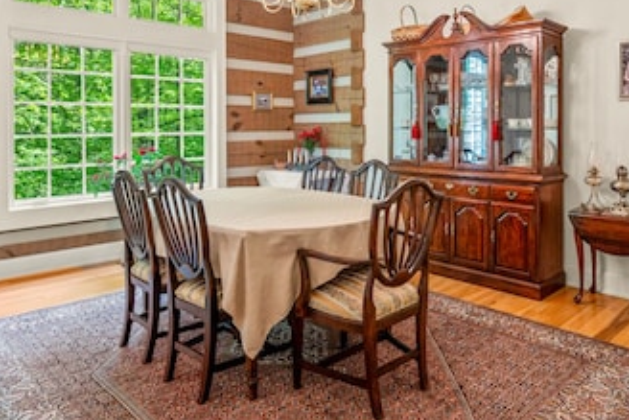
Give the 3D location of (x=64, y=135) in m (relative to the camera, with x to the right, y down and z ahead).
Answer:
(-2.08, -0.68, 5.14)

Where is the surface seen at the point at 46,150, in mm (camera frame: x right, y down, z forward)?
(-2177, -544, 5083)

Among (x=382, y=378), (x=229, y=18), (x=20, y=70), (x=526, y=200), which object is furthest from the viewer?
(x=229, y=18)

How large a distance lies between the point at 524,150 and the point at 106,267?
3599 mm

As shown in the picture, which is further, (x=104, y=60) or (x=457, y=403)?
(x=104, y=60)

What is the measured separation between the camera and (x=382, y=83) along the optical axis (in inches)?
207

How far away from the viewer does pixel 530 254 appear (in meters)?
3.67

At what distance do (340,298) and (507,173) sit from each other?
192 centimetres

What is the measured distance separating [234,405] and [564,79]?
120 inches

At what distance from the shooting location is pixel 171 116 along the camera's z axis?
18.5 ft

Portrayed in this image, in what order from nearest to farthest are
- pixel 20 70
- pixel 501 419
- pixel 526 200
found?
pixel 501 419
pixel 526 200
pixel 20 70

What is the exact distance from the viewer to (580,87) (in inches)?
145

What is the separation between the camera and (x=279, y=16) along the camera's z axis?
20.2 feet

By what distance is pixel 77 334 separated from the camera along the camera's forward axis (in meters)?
3.59

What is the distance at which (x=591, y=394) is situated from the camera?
7.95 feet

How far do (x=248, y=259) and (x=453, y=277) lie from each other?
2287 mm

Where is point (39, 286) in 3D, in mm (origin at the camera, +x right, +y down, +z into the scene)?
(-1975, 522, 4664)

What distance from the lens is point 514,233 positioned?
3753mm

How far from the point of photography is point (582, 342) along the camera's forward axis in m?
2.95

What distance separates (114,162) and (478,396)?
3.92 m

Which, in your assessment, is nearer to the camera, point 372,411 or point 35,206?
point 372,411

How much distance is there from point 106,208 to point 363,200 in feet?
9.77
